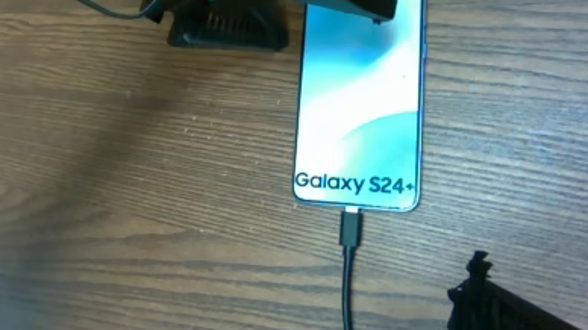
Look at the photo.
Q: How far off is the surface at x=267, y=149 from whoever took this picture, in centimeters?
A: Its depth is about 33.2 cm.
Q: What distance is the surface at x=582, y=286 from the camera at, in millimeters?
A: The surface at x=582, y=286 sits about 272 mm away.
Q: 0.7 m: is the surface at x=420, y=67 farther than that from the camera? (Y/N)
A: N
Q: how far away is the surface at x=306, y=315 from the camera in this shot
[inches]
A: 12.2 in.
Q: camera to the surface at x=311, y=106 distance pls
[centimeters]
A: Roughly 31.8 cm from the viewpoint.
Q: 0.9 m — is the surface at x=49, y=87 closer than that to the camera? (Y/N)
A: Y
